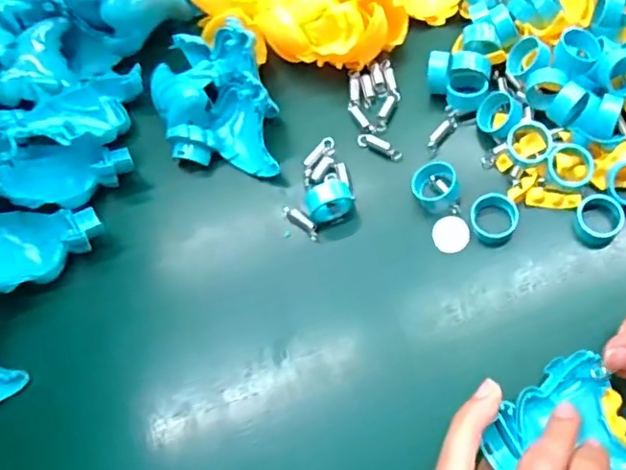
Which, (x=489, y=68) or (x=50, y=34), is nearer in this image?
(x=489, y=68)

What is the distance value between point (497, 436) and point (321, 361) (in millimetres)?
96

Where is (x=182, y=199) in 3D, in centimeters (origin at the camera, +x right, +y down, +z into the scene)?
(-7.4, -2.2, 37.8)

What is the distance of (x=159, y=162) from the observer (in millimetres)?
380

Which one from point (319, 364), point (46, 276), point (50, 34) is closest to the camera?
point (319, 364)

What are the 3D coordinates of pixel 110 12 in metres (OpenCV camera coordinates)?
(-0.114, -0.131, 0.365)

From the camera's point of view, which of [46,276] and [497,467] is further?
[46,276]

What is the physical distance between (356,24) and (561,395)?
0.229m

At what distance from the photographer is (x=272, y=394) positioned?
311 millimetres

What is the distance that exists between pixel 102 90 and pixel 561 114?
28.0cm

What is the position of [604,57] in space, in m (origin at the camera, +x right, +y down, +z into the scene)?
(0.163, -0.100, 0.296)

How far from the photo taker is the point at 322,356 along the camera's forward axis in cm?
31.1

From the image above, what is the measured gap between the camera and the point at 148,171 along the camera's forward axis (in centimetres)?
37.8

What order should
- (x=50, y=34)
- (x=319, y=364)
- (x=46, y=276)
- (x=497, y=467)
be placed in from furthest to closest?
(x=50, y=34) > (x=46, y=276) > (x=319, y=364) > (x=497, y=467)

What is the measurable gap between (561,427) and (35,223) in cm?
30.1

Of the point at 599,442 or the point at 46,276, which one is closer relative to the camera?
the point at 599,442

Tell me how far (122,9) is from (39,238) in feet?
0.456

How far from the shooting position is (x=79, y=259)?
36.2cm

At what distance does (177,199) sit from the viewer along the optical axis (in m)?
0.377

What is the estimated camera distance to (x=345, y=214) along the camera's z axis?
1.117 feet

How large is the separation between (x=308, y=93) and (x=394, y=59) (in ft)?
0.206

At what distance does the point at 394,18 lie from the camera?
1.135ft

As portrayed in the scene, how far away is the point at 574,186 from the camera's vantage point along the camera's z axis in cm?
30.1
